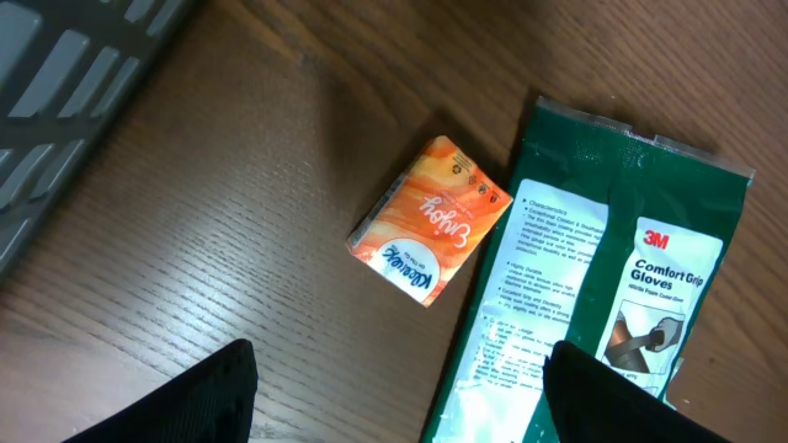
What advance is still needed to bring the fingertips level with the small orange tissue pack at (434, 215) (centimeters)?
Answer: 11.2 cm in the pointing direction.
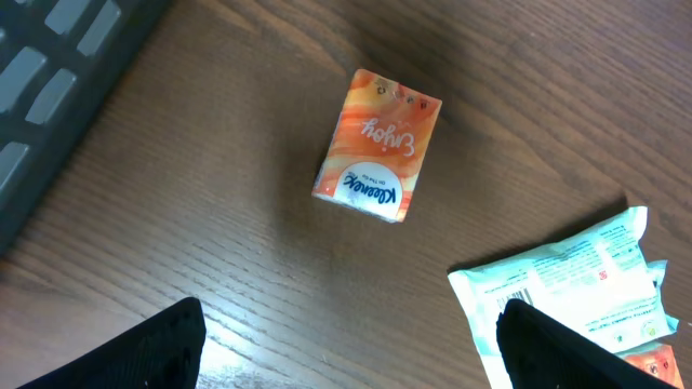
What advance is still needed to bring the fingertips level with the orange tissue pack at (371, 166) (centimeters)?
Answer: 10.8 cm in the pointing direction.
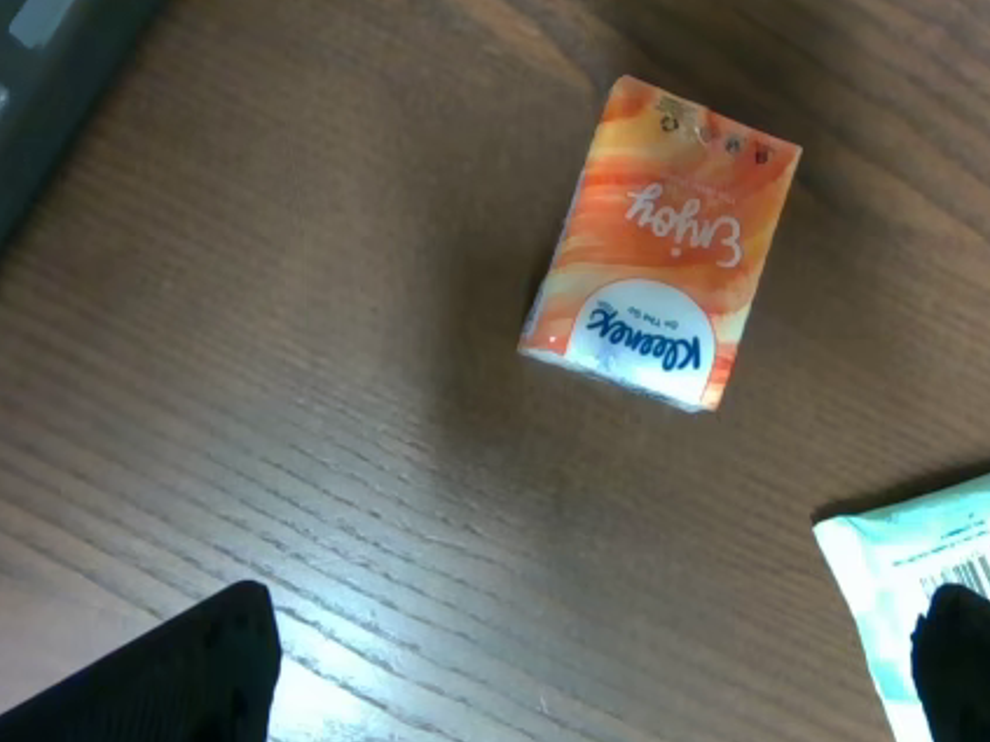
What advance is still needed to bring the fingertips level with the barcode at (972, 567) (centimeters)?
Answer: 9.0 cm in the pointing direction.
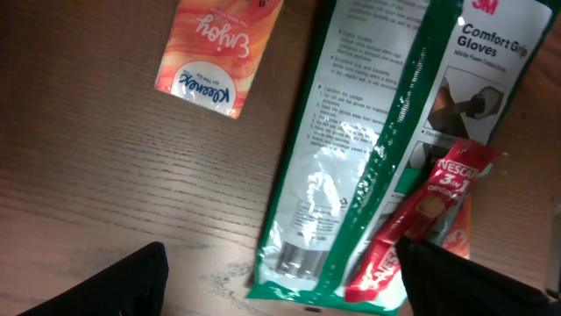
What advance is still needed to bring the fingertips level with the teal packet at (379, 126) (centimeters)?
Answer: 10.4 cm in the pointing direction.
